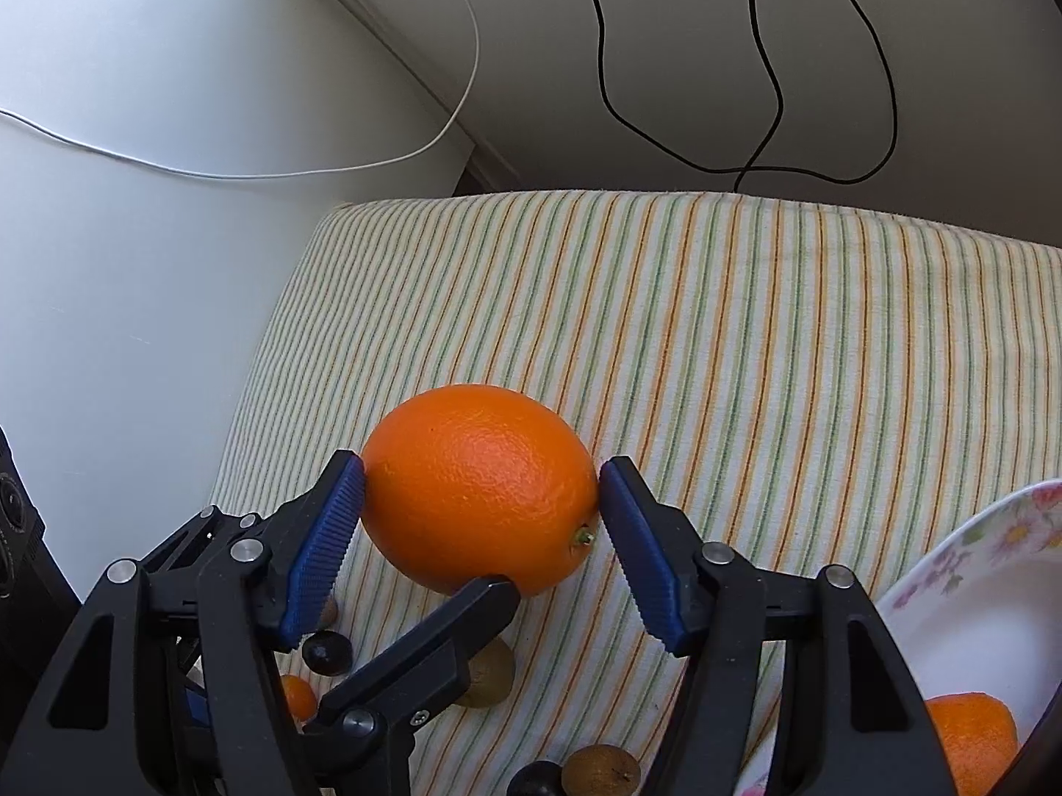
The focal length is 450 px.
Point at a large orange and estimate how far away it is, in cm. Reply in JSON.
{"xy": [480, 481], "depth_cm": 10.2}
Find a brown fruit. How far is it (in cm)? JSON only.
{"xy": [492, 667], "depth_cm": 13.4}
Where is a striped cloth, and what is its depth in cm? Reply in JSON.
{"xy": [831, 384], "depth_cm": 11.1}
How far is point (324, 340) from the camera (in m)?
0.266
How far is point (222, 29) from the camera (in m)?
0.227
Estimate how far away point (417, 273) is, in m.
0.239
